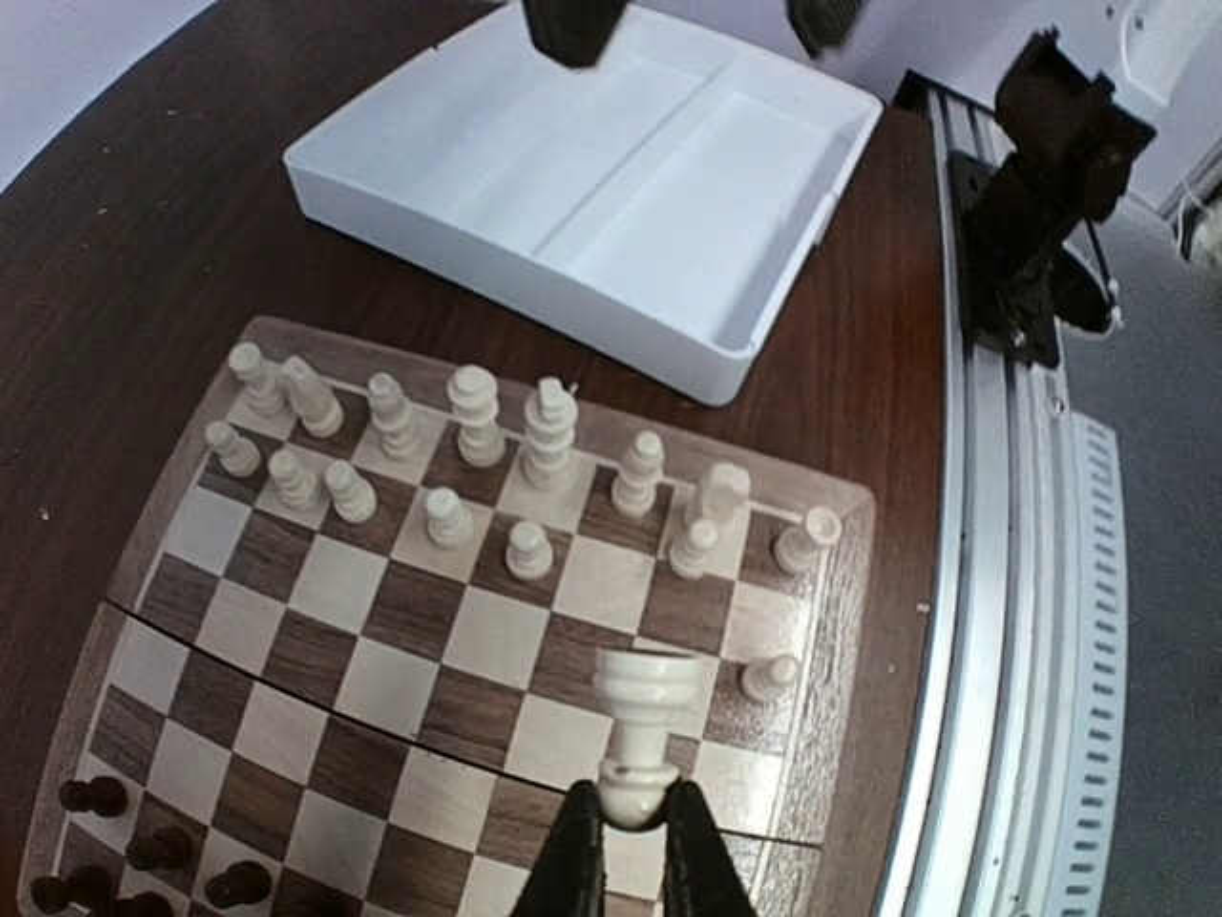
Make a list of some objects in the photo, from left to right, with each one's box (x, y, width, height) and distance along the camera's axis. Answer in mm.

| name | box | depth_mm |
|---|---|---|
| wooden chessboard | [25, 319, 849, 598] | 196 |
| dark brown chess piece | [126, 827, 67, 44] | 153 |
| dark brown chess piece | [204, 860, 69, 49] | 152 |
| white plastic tray | [284, 6, 596, 399] | 339 |

